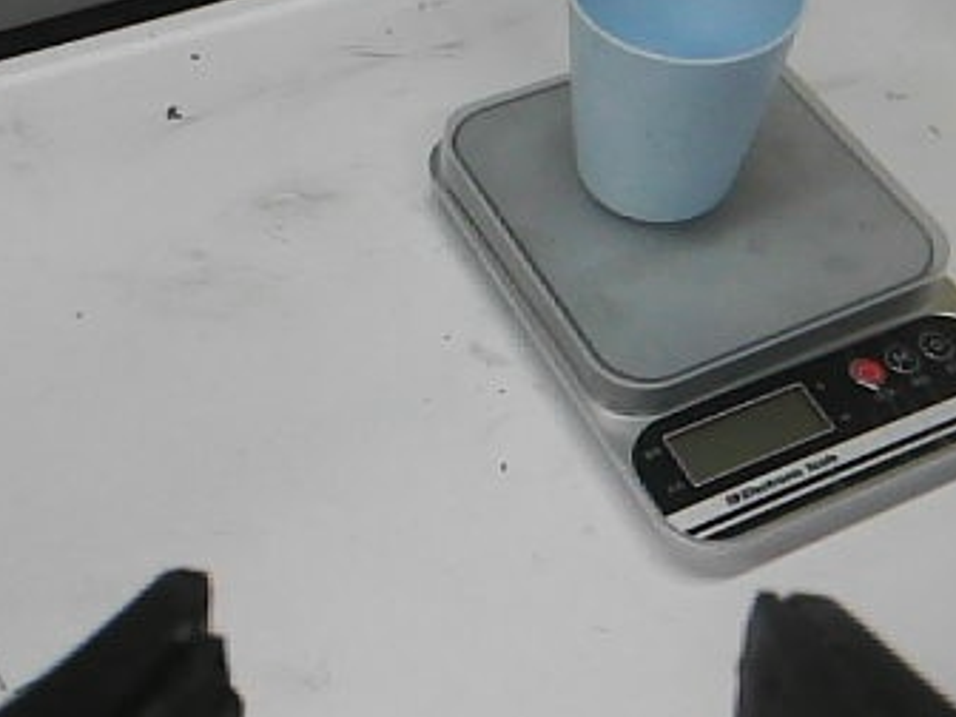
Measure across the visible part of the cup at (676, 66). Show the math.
True size ≈ 6.4 cm
Edges: (573, 66), (781, 66)
Apparent size = 781 − 573 = 208 px
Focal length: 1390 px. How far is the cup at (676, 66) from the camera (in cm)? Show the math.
Depth = focal length × true size / apparent size = 1390 × 6.4 / 208 = 42.8 cm
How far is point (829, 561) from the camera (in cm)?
44.8
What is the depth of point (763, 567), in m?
0.445
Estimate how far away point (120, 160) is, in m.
0.549
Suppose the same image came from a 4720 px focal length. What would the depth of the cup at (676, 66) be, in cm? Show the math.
Depth = focal length × true size / apparent size = 4720 × 6.4 / 208 = 145.2 cm
